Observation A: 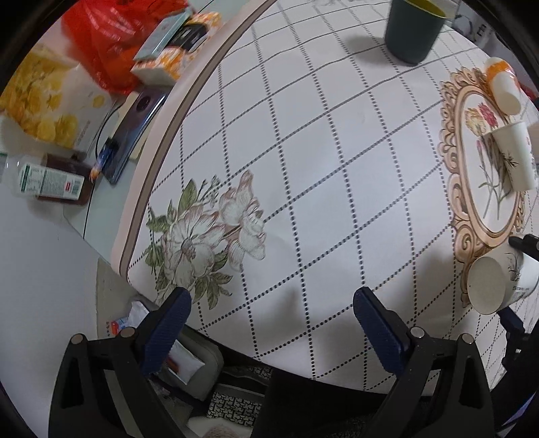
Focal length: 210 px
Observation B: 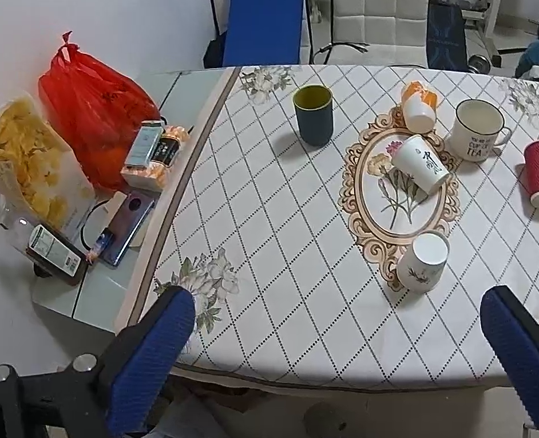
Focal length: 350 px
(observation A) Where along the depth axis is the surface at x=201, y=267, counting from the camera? I'd estimate 8.1in.
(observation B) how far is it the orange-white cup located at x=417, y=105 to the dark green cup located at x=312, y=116 roughly 8.1in
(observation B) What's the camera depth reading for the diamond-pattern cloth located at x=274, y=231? Roughly 23.3in.
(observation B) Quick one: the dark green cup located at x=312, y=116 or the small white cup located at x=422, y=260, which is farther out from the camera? I think the dark green cup.
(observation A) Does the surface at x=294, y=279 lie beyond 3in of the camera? yep
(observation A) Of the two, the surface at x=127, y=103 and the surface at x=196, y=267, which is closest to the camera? Pretty sure it's the surface at x=196, y=267.
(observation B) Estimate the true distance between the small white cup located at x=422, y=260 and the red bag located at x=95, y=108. approx 25.9in
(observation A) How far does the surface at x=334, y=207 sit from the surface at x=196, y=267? My estimate is 6.0in.
